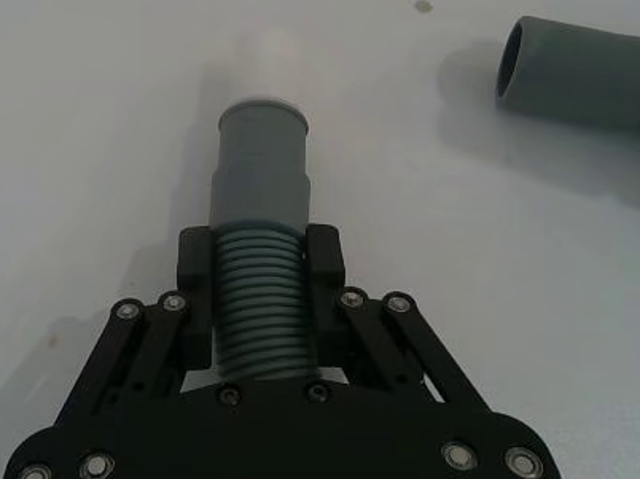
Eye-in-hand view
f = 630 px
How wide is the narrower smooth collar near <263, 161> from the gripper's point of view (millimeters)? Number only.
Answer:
22
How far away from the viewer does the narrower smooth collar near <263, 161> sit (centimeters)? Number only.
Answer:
15.2
